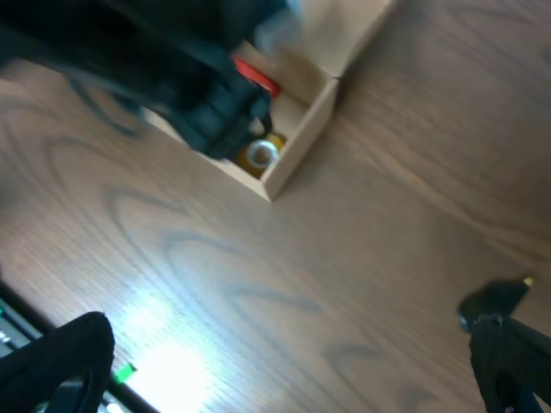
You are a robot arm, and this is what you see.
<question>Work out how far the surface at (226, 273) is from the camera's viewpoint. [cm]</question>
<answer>Roughly 44.6 cm.</answer>
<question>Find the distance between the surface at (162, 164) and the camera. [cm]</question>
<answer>47.5 cm from the camera.</answer>
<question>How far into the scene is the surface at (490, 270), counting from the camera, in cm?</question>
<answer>About 42.5 cm.</answer>
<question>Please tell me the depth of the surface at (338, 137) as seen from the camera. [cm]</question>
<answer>Roughly 46.6 cm.</answer>
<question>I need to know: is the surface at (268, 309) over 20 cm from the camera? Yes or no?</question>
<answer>yes</answer>
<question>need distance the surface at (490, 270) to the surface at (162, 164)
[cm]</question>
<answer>The distance is about 41.7 cm.</answer>
